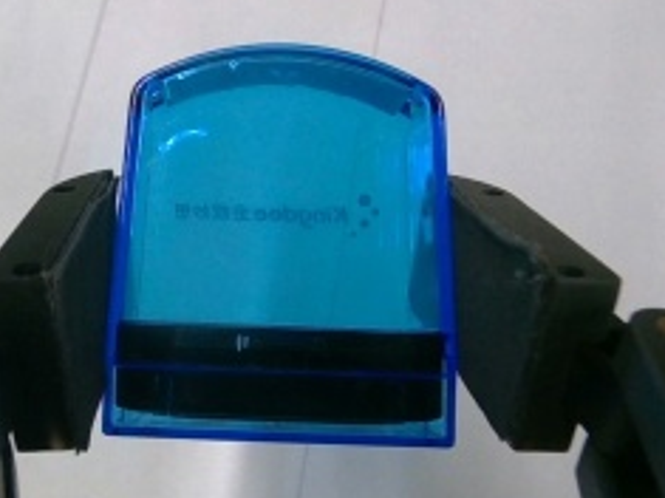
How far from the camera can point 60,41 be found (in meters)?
0.198

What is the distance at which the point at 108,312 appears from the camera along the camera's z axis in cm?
8.9

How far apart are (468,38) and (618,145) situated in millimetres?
57

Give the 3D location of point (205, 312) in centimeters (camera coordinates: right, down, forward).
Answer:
(-1.9, 0.9, 8.9)

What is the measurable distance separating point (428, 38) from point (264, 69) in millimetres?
128

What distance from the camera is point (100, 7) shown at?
203 mm

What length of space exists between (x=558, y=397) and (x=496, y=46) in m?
0.151

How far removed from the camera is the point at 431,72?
0.673 ft

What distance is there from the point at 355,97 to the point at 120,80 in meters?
0.128

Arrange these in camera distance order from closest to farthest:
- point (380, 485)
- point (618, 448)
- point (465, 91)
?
point (618, 448) < point (380, 485) < point (465, 91)

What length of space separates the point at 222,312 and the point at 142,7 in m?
0.154

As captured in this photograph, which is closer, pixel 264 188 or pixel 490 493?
pixel 264 188

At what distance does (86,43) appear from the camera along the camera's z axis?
0.199 meters

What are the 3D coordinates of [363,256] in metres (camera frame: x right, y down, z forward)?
(0.004, 0.001, 0.094)

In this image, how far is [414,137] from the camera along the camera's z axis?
0.098 metres

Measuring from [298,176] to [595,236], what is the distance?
0.130 m

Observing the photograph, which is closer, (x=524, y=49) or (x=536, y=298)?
(x=536, y=298)

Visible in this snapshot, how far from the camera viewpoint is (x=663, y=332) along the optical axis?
0.078m

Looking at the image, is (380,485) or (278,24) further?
(278,24)

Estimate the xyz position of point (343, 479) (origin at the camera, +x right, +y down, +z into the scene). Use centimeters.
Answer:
(0.3, 6.4, 17.0)

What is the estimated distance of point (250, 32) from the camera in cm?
20.4

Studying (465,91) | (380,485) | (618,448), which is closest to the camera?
(618,448)

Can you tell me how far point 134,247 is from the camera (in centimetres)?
9.0
